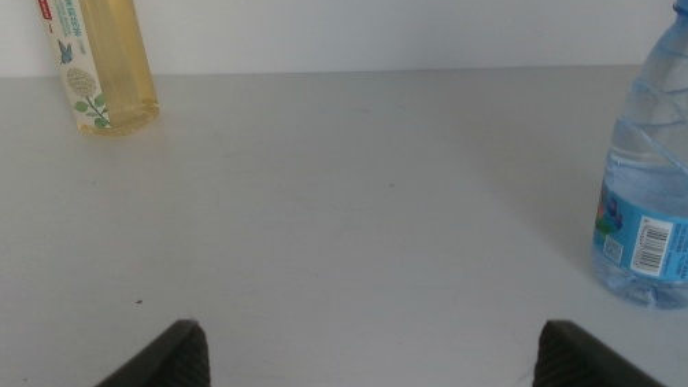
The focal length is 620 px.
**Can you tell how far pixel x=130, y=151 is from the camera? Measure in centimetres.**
50.9 cm.

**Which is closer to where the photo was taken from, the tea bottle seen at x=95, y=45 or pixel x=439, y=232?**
Pixel x=439, y=232.

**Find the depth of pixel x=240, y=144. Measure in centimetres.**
51.0 cm.

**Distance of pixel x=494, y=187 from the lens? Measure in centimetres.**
43.7 cm.

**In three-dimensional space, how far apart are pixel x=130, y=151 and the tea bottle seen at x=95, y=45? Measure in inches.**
3.4 in.

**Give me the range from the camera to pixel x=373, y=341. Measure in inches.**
12.7 in.

